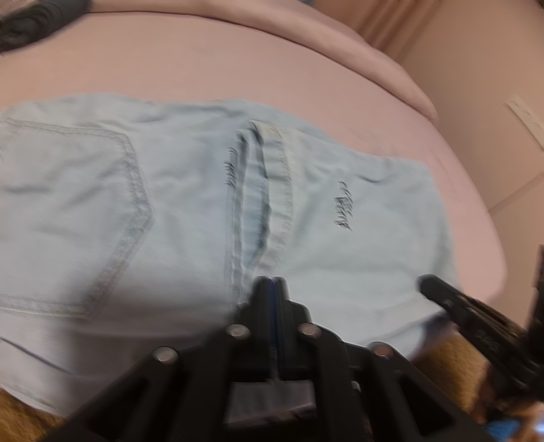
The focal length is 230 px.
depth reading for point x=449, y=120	31.2 in
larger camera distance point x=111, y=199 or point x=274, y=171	point x=274, y=171
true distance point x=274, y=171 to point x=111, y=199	4.0 in
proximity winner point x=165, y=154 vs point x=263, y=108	point x=165, y=154
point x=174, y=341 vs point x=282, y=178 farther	point x=282, y=178
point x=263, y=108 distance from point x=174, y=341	7.1 in
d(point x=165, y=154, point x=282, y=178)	3.0 in
